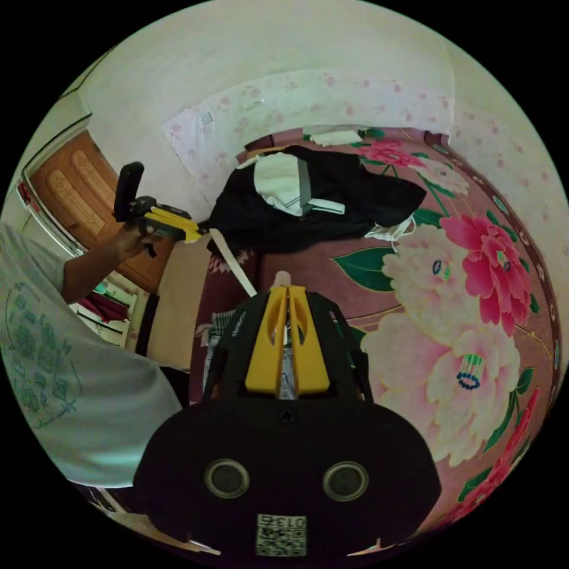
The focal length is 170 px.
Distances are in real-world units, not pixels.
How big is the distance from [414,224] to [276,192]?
1.579ft

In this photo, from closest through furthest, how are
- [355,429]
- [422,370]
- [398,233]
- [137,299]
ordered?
[355,429], [422,370], [398,233], [137,299]

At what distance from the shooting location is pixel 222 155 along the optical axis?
3.396 ft

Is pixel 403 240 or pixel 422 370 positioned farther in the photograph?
pixel 403 240

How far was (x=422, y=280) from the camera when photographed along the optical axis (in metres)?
0.371

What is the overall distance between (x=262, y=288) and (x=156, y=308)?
6.048 ft

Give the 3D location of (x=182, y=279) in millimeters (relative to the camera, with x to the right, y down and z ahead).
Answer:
(-1142, -109, 1629)

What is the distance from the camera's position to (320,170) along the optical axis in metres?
0.450

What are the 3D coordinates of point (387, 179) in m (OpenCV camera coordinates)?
(0.330, -0.354, 0.404)

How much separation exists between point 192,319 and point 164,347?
1.507ft

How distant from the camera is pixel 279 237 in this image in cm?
50.6

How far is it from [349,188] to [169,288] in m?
1.977

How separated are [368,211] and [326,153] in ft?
0.961

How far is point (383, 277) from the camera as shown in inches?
15.75

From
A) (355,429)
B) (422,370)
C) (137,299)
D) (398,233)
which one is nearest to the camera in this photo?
(355,429)

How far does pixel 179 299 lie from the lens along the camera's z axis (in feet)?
5.009

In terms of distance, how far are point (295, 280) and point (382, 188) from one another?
0.392 meters

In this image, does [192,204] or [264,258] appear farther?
[192,204]

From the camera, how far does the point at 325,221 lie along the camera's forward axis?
48.8 centimetres

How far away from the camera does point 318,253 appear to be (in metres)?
0.471

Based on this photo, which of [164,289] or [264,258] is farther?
[164,289]

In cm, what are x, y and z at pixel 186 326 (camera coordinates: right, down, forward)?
(-92.7, 35.0, 137.1)

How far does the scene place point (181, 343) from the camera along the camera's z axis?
1309 millimetres
